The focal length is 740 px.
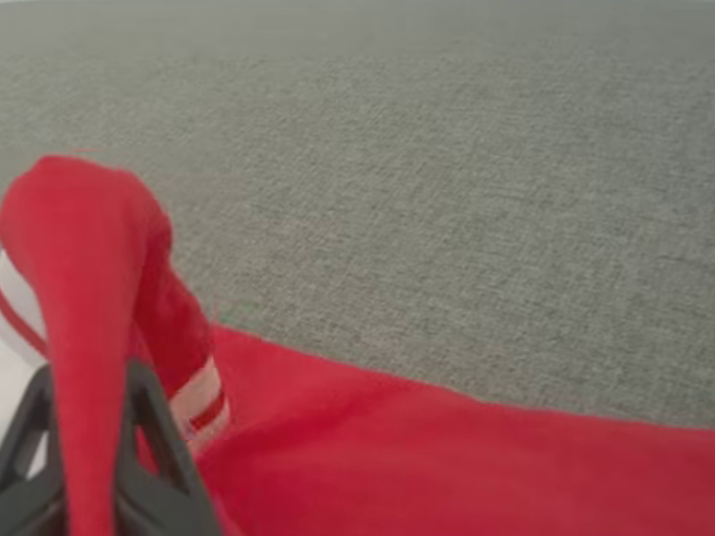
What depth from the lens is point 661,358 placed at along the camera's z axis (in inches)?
7.47

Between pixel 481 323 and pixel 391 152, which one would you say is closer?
pixel 481 323

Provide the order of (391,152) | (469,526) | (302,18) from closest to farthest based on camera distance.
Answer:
(469,526), (391,152), (302,18)

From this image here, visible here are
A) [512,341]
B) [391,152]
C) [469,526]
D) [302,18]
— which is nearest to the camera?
[469,526]

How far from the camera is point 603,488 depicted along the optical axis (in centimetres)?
16.3

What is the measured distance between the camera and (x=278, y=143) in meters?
0.261

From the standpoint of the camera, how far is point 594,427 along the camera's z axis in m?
0.174

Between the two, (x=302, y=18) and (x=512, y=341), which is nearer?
(x=512, y=341)

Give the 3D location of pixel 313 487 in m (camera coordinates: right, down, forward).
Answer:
(-0.009, 0.048, 0.164)

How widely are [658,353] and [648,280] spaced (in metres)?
0.023

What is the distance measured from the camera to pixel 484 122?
10.32 inches

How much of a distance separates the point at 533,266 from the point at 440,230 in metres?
0.027

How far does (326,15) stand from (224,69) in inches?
2.27

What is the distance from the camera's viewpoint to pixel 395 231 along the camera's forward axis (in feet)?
0.737

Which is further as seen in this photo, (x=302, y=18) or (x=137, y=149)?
(x=302, y=18)

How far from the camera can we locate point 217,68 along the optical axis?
310 mm

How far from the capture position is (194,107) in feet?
0.940

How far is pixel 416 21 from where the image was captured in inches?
12.95

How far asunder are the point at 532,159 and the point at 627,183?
0.026 metres

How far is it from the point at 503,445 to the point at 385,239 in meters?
0.073

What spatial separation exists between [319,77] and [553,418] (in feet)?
0.552

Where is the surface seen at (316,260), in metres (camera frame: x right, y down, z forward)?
(-0.012, -0.002, 0.218)

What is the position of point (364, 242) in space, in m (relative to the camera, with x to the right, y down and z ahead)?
(0.001, -0.007, 0.222)
